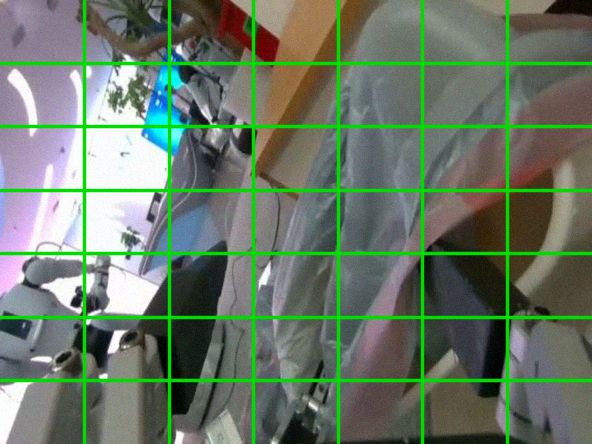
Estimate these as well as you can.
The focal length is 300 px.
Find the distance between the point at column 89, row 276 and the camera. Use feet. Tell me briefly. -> Estimated at 5.2 ft.
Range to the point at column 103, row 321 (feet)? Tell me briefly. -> Roughly 5.0 ft from the viewpoint.
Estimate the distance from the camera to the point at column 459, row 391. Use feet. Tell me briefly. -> It's roughly 1.8 ft from the lens.
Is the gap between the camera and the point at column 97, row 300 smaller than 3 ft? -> no
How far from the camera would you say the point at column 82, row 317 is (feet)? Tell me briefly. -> 4.8 ft.
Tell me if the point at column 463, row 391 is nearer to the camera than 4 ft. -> yes
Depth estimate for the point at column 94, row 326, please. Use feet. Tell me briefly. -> The point at column 94, row 326 sits about 4.9 ft away.
